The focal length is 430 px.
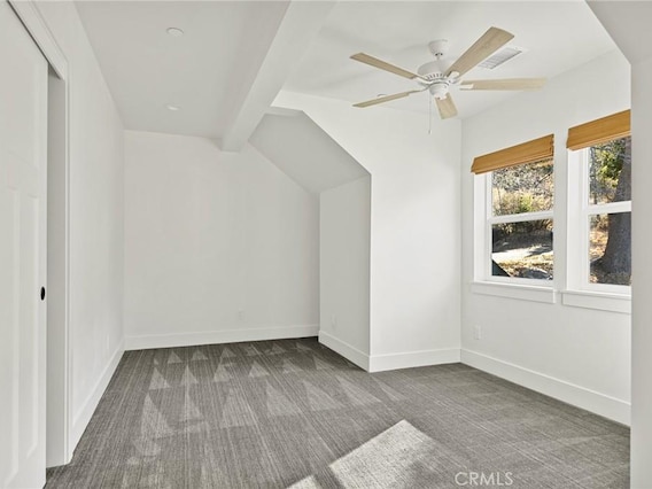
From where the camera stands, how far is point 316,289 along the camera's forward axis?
18.6 feet

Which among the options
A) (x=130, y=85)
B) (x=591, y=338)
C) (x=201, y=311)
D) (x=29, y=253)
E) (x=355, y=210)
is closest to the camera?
(x=29, y=253)

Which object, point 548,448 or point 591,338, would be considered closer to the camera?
point 548,448

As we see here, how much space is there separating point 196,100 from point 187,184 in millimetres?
1490

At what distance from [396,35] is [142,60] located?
178cm

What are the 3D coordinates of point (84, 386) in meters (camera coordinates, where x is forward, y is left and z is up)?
(2.72, 1.50, -0.88)

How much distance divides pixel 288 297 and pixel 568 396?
336cm

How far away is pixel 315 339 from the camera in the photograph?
5414 mm

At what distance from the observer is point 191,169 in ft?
17.0

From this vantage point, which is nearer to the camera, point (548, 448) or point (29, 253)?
point (29, 253)

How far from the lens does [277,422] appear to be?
9.21 feet

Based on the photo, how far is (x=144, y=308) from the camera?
4958 millimetres

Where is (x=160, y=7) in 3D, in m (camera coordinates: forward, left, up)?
(2.38, 0.91, 1.30)

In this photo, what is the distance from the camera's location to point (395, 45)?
9.01 feet

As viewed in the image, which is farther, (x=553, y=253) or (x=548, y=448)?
(x=553, y=253)

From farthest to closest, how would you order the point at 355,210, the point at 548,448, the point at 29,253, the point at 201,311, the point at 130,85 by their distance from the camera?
1. the point at 201,311
2. the point at 355,210
3. the point at 130,85
4. the point at 548,448
5. the point at 29,253

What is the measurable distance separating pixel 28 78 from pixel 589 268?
3.58 m

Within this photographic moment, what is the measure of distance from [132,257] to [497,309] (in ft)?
12.9

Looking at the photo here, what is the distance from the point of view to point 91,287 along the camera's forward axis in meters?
2.93

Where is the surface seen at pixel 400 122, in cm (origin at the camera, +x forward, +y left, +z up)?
(412, -72, 118)

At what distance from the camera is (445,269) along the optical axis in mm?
4267

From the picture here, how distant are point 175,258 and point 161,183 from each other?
0.90 metres

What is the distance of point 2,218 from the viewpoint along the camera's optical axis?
5.02ft
